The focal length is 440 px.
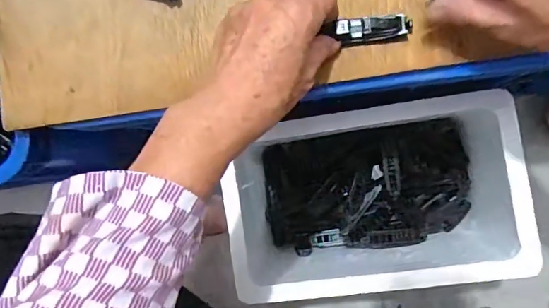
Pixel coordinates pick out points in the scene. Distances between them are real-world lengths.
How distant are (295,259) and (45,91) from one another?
1.130ft

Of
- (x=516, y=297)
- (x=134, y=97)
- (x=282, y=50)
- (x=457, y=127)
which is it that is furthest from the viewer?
(x=516, y=297)

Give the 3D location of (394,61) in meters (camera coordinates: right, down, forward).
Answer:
(0.093, -0.073, 0.339)

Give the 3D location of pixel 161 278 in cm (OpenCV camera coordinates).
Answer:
(-6.0, 6.5, 23.4)

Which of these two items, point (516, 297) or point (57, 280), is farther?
point (516, 297)

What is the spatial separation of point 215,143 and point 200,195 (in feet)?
0.10

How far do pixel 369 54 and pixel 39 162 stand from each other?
1.059 ft

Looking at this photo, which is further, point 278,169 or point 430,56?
point 278,169

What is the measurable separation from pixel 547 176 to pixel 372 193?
254mm

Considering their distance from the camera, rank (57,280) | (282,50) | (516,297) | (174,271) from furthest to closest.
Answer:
(516,297)
(282,50)
(174,271)
(57,280)

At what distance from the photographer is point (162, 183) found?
0.782 feet

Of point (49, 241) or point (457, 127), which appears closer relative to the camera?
point (49, 241)

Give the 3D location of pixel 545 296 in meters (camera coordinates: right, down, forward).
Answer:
(0.365, 0.191, 0.602)

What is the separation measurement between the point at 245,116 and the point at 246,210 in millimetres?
239

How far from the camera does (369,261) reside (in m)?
0.51

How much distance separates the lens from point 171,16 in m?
0.36

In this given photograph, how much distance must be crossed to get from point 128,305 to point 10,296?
0.06 m

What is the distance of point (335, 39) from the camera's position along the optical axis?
332 mm

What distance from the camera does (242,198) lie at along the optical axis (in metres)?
0.48

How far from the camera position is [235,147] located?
263mm

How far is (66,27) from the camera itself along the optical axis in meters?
0.38

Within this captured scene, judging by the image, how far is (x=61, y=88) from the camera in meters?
0.38

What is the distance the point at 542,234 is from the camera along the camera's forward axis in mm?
608
